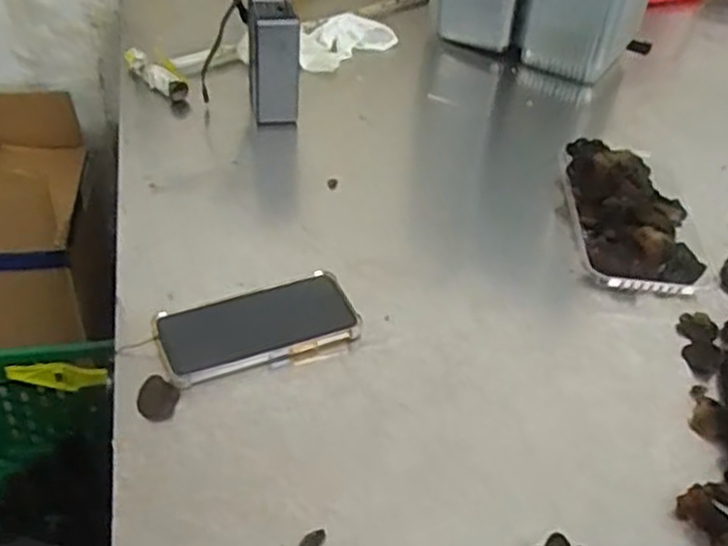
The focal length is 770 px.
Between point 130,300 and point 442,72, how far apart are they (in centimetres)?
66.3

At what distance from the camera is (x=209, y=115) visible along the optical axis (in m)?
0.96

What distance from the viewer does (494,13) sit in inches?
43.21

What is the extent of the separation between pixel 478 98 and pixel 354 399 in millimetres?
671

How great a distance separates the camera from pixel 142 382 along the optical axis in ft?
2.03

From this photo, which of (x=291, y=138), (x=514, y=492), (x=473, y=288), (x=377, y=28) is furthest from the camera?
(x=377, y=28)

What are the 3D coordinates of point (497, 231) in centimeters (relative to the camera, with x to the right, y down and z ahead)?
(20.6, -6.3, 118.8)

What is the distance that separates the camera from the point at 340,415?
59.9 cm

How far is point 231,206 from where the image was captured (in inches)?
31.12

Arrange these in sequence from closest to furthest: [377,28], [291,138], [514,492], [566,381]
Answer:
[514,492], [566,381], [291,138], [377,28]

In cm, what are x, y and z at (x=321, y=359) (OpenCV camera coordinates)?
(-3.6, 7.4, 65.5)

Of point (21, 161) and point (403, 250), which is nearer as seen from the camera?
point (403, 250)

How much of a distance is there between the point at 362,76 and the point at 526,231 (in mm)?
342

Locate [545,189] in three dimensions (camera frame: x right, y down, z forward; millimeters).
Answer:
(268, -124, 1145)

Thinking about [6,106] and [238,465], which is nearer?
[238,465]

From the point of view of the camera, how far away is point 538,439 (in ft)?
1.94

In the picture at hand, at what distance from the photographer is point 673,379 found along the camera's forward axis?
65.7cm

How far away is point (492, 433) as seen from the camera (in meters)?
0.59

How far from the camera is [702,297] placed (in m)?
0.73

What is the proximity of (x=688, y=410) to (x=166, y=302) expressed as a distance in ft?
1.50

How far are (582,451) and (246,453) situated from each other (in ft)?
0.84

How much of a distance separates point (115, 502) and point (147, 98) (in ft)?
1.94

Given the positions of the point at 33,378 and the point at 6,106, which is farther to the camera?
the point at 6,106
